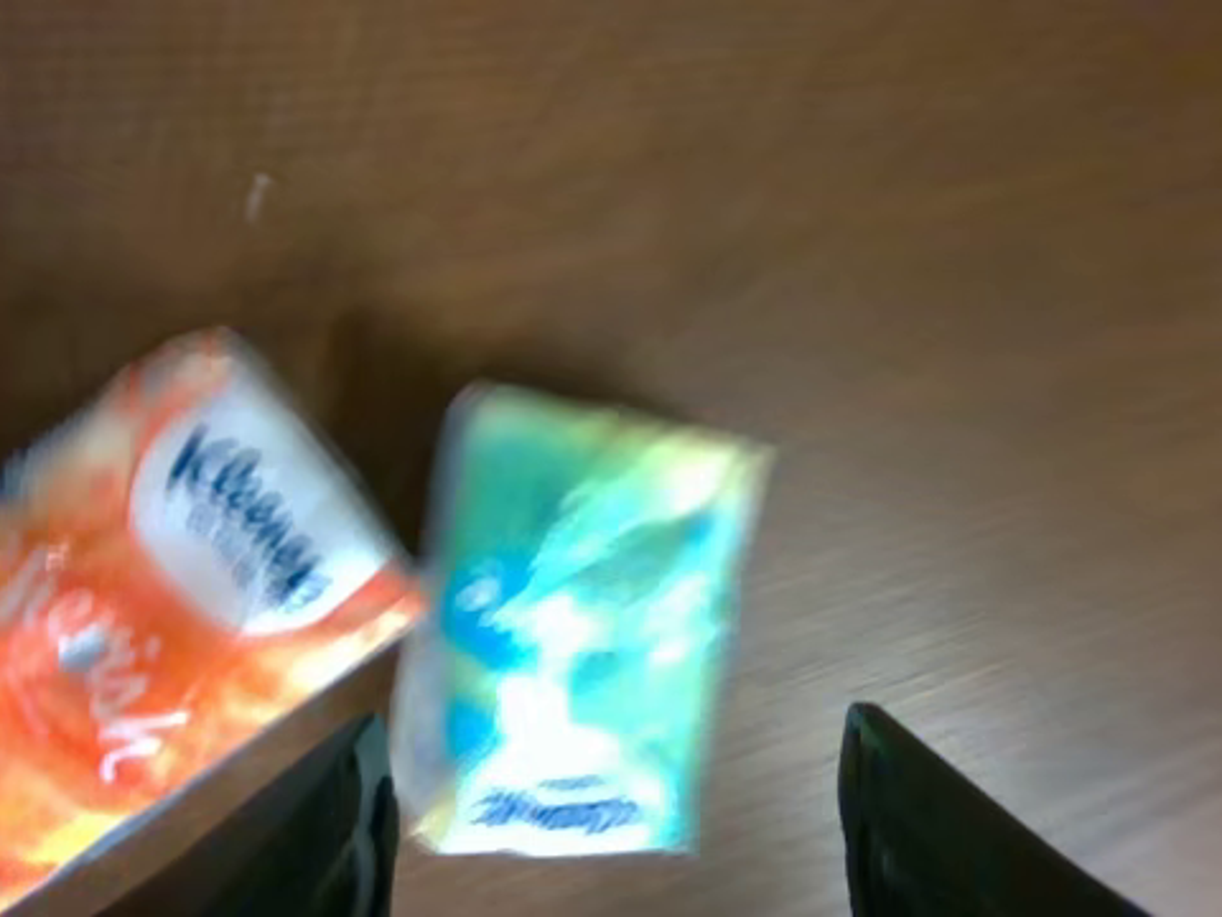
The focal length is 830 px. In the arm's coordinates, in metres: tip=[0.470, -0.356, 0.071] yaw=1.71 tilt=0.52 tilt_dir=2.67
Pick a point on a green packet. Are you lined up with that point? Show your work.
Green packet: pixel (594, 497)
Spot straight below the gripper: (537, 659)
Error right in the image ≈ 0.010 m
Error up in the image ≈ 0.026 m
Image right, in the arm's axes = (cos(yaw), sin(yaw)) = (cos(1.71), sin(1.71)) = (-0.139, 0.990)
Image up, in the arm's axes = (-sin(yaw), cos(yaw)) = (-0.990, -0.139)
Move = error right * image right + error up * image up = 0.010 * (-0.139, 0.990) + 0.026 * (-0.990, -0.139) = (-0.027, 0.006) m
New position = tip + move = (0.470, -0.356) + (-0.027, 0.006) = (0.443, -0.350) m
Distance to move = sqrt((-0.027)^2 + 0.006^2) = 0.028 m
Lined up (within 0.02 m)? 0.028 >= 0.02, so no
